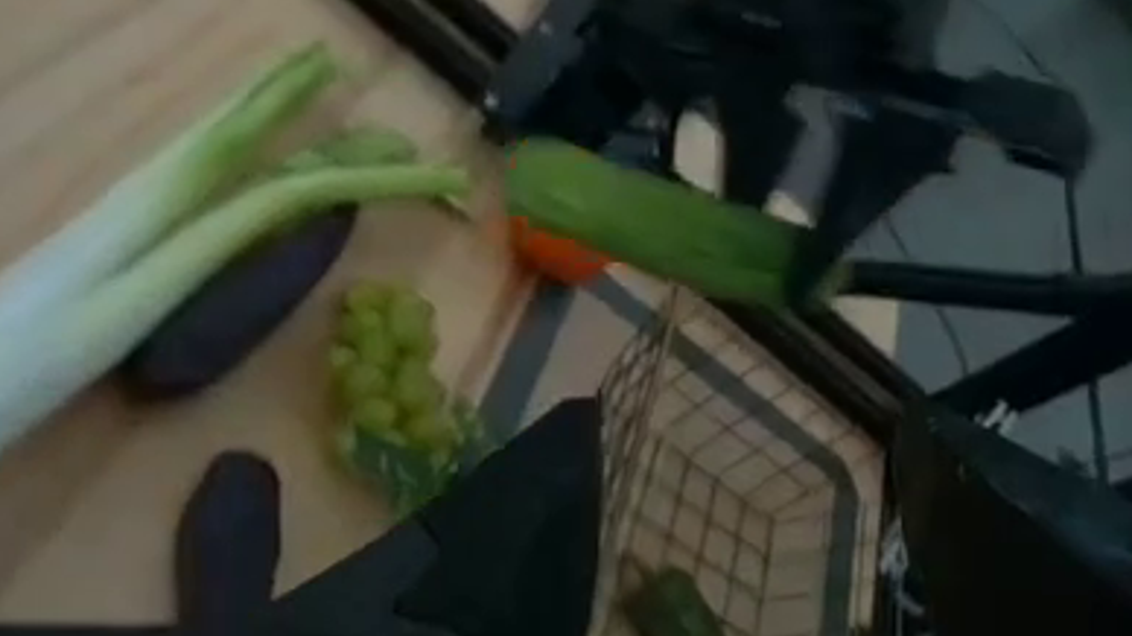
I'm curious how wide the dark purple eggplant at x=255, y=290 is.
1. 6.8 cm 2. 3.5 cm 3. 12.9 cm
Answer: 2.
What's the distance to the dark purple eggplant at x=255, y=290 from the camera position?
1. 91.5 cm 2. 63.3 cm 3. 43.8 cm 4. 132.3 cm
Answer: 3.
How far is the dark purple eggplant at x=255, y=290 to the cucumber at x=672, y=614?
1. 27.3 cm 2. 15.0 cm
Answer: 1.
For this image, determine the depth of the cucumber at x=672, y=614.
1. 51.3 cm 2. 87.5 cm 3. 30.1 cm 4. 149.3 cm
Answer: 1.
